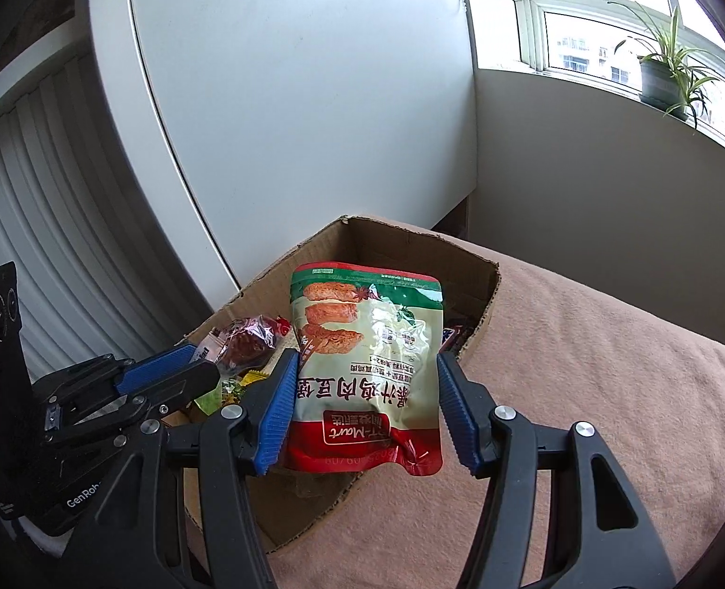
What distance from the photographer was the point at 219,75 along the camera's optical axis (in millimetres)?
187

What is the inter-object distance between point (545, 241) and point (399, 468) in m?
0.679

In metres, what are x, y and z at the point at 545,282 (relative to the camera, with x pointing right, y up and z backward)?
(0.188, 0.011, -0.255)

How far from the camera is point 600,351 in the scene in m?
0.186

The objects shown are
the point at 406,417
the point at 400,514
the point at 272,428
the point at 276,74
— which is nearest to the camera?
the point at 272,428

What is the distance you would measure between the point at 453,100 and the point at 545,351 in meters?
0.508

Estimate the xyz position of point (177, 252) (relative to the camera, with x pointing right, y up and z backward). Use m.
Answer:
(-0.174, 0.038, -0.230)

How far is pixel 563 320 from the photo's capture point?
220mm

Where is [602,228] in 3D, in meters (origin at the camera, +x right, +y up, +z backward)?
(0.553, 0.145, -0.484)

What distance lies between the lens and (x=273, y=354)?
0.700 feet

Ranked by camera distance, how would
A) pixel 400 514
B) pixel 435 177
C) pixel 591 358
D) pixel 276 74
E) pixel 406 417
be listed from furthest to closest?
pixel 435 177
pixel 276 74
pixel 591 358
pixel 400 514
pixel 406 417

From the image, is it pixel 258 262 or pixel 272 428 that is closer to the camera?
pixel 272 428

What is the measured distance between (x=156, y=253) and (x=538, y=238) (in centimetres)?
80.4

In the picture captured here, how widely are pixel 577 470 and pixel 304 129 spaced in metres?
0.355

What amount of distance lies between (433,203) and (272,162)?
0.375 metres

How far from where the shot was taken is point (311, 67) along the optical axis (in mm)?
249

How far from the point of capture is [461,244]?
12.61 inches

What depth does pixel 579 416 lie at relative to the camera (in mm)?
159

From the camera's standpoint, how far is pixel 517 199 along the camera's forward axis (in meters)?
0.619

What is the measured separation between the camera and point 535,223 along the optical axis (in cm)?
61.8

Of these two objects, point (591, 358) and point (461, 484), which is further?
point (591, 358)

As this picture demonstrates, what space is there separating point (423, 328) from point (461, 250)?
109 millimetres
